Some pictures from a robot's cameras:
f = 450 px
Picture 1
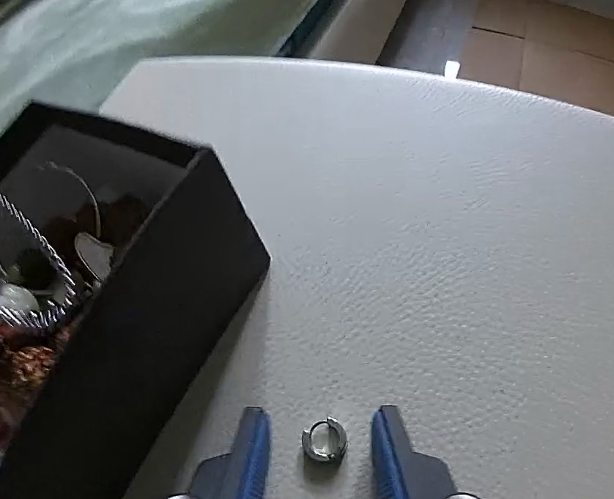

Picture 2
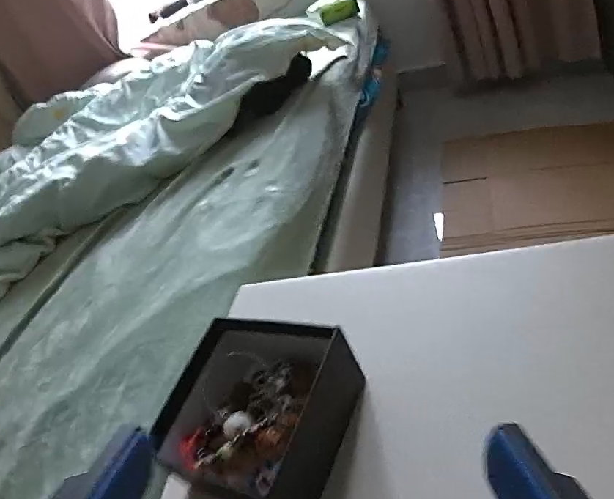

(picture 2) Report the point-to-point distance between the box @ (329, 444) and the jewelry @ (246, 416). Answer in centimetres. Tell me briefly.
From the box @ (329, 444) to the jewelry @ (246, 416) it is 5.8 centimetres.
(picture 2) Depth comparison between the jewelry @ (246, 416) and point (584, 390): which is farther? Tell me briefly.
Comparing the jewelry @ (246, 416) with point (584, 390), the object at greater depth is the jewelry @ (246, 416).
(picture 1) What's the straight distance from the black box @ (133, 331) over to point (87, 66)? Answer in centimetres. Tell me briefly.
Between the black box @ (133, 331) and point (87, 66), the distance is 25.1 centimetres.
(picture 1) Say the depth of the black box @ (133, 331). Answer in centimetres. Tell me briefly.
Relative to the camera, the black box @ (133, 331) sits at a depth of 10.7 centimetres.
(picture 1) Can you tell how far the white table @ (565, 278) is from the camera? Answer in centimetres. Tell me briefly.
The camera is separated from the white table @ (565, 278) by 13.2 centimetres.
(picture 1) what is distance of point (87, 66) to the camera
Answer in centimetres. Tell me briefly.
The estimated depth of point (87, 66) from the camera is 27.4 centimetres.
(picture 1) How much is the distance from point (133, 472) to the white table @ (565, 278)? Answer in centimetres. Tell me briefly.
Point (133, 472) and the white table @ (565, 278) are 15.7 centimetres apart.
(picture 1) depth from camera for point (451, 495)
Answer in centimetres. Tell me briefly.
From where the picture was taken, point (451, 495) is about 7.8 centimetres away.
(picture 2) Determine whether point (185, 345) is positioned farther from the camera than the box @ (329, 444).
Yes.
